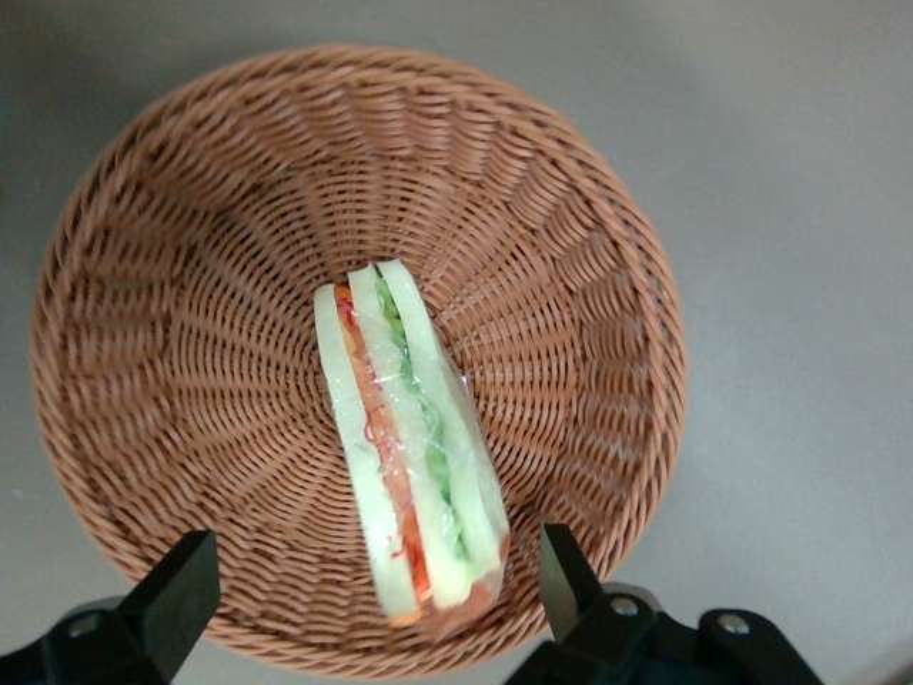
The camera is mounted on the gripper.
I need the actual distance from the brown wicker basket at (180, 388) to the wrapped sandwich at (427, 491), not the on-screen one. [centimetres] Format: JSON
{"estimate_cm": 16.2}

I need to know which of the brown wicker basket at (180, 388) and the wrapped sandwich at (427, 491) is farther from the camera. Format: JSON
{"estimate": "brown wicker basket"}

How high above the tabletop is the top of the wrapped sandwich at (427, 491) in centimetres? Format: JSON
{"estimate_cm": 11.4}

